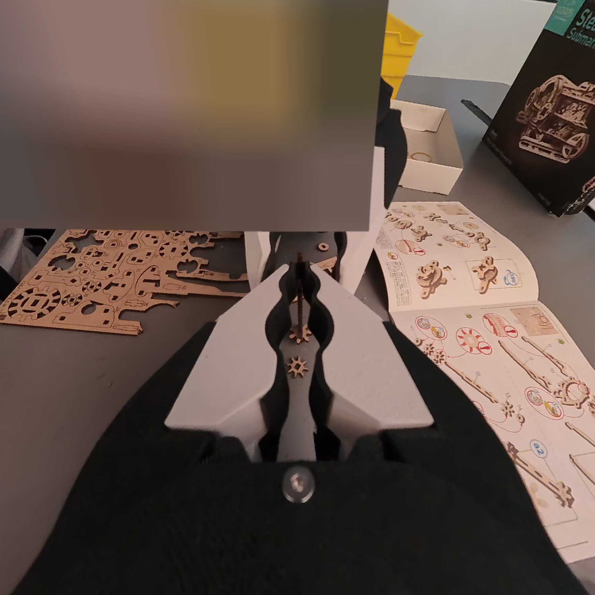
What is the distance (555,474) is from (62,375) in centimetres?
30.4

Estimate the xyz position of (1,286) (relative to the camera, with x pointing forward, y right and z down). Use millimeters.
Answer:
(210, -222, -8)

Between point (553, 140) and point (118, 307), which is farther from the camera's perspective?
point (553, 140)

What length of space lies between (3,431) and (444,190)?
0.430 m

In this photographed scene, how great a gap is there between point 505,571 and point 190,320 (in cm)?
19.8

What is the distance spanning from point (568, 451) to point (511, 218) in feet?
0.815

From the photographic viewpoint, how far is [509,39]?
2.252 m

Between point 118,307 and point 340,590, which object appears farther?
point 118,307

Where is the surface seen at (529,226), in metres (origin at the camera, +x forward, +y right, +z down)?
(0.305, 0.264, -0.081)

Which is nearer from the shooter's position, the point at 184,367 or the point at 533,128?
the point at 184,367

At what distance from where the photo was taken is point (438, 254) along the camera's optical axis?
0.796ft

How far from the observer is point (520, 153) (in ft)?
1.187

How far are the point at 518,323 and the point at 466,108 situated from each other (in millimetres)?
504

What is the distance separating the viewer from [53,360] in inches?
7.05

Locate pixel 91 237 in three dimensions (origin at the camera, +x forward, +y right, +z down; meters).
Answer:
(0.245, -0.182, -0.053)

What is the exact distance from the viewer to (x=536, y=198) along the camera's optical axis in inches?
13.38

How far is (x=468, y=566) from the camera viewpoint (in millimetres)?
41

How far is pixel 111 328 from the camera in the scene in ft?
0.631

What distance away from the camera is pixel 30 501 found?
0.138 m

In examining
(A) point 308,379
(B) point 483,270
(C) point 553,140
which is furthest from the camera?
(C) point 553,140

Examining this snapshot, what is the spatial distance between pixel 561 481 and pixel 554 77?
0.425 metres

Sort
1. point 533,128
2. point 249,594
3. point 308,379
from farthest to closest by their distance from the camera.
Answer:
point 533,128
point 308,379
point 249,594

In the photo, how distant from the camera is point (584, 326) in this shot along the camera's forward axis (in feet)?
0.743
